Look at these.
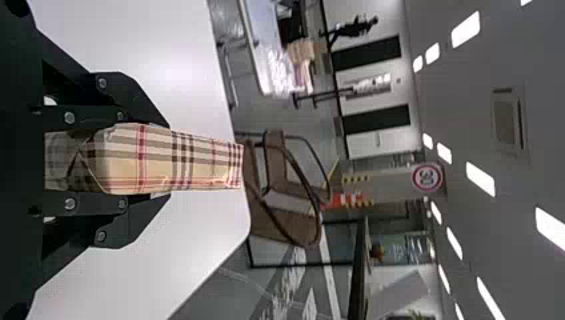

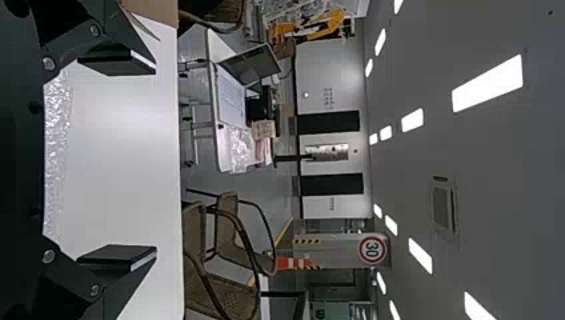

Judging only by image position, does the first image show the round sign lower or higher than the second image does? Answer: Higher
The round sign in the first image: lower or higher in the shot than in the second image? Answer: Higher
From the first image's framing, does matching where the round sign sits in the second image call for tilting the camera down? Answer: No
